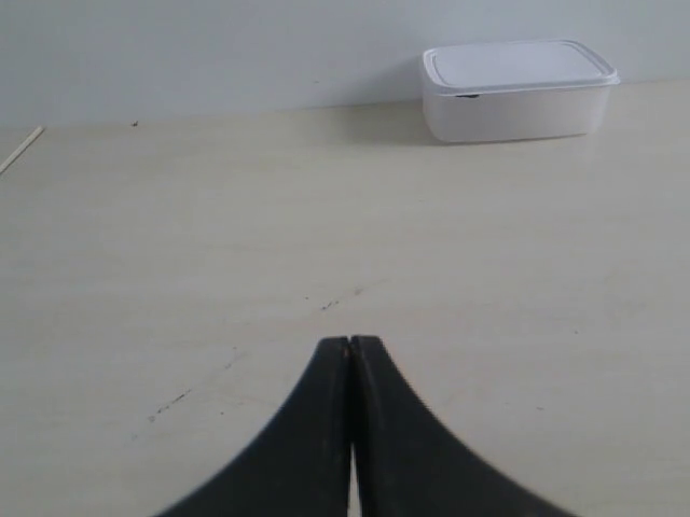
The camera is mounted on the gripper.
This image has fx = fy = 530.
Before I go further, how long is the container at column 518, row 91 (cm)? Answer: 18.5 cm
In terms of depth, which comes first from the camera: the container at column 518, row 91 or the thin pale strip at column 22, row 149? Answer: the container
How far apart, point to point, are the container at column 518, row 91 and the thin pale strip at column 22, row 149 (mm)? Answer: 553 mm
